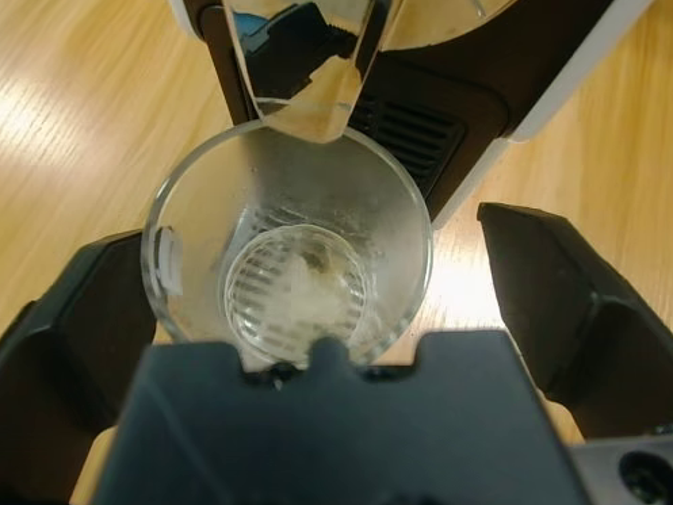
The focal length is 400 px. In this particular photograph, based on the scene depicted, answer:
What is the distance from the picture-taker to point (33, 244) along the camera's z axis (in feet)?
0.678

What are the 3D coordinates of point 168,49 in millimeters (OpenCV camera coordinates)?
(-107, -130, 253)

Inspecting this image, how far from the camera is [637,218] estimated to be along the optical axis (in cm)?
23.2

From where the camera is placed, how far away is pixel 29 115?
23.2cm

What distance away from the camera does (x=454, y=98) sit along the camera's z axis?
101 millimetres

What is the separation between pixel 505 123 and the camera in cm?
10.4

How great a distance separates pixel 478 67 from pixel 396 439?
8.1 cm

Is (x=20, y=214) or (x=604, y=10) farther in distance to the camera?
(x=20, y=214)

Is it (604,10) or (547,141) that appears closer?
(604,10)

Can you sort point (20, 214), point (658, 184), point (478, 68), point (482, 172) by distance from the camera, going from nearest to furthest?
point (478, 68) → point (482, 172) → point (20, 214) → point (658, 184)

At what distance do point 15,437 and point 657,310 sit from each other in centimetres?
26.8

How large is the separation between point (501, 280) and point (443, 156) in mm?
41

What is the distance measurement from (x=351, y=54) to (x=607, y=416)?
0.083 meters

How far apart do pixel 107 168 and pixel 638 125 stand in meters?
0.318

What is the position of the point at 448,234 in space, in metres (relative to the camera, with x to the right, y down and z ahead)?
(0.061, -0.010, 0.222)

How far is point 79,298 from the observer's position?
7.6cm

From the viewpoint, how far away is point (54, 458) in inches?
2.81

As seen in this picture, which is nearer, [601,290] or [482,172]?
[601,290]

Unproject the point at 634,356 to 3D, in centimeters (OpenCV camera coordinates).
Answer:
(5.3, 1.8, 7.2)

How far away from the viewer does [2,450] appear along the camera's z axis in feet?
0.197

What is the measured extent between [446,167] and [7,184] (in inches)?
9.29

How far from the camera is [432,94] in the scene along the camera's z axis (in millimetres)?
102

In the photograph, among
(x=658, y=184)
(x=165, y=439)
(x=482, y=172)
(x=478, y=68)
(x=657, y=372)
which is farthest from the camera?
(x=658, y=184)
